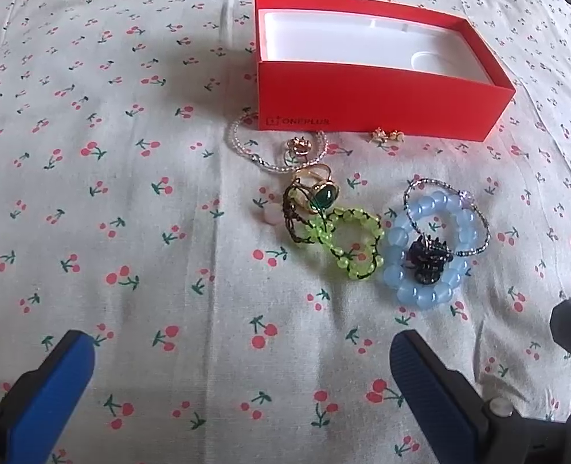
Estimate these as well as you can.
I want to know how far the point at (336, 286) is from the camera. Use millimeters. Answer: About 177mm.
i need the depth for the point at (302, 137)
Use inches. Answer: I'd estimate 8.8in.
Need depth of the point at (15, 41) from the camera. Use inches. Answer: Maybe 10.5in.
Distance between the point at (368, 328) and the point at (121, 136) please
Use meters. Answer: Straight line: 0.184m.
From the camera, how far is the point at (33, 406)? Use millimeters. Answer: Its depth is about 58mm.
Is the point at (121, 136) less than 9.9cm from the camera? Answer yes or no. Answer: No.
